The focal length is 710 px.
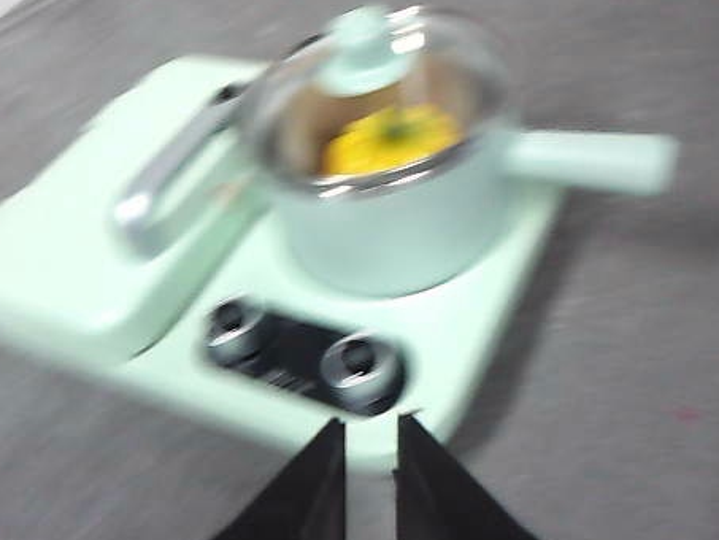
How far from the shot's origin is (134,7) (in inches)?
35.36

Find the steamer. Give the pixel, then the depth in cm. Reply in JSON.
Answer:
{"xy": [396, 232], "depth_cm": 38.1}

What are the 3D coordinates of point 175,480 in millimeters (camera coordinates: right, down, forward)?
(-111, 127, 435)

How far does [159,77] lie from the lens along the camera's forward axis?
0.58 m

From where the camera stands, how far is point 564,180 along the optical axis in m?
0.39

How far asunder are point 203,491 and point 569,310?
0.25 metres

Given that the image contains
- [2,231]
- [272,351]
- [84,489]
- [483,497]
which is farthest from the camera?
[2,231]

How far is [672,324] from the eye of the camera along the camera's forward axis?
0.43m

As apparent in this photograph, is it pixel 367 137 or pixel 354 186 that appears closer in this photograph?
pixel 354 186

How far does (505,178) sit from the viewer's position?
406 mm

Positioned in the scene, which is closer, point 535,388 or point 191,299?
point 535,388

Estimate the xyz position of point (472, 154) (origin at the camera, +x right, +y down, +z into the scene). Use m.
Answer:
(0.058, -0.059, 0.368)

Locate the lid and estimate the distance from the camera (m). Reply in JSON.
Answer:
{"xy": [381, 72], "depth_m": 0.384}

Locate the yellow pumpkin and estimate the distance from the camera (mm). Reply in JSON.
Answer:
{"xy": [388, 138], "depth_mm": 438}

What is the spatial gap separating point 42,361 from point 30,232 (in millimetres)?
102

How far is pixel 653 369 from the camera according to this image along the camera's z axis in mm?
415

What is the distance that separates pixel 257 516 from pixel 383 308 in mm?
329

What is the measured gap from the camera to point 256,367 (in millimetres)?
406

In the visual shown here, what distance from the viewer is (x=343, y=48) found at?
37.7 cm

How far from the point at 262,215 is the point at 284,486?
0.41m
